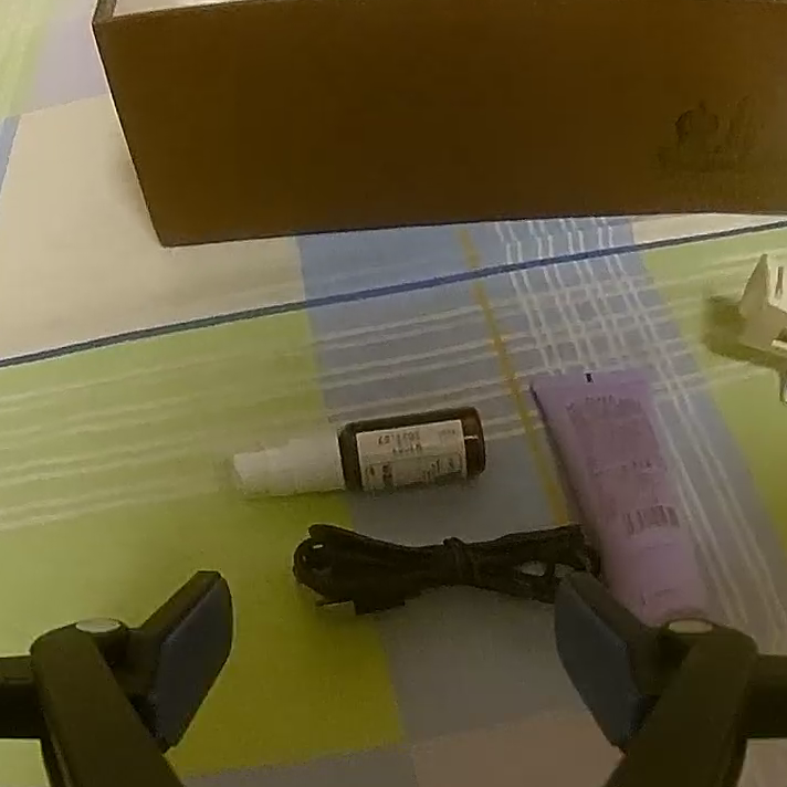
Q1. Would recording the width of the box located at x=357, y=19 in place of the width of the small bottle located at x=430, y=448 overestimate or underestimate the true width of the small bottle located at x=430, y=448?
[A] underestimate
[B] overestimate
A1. B

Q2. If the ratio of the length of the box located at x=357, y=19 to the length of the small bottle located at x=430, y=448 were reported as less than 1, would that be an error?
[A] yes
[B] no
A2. A

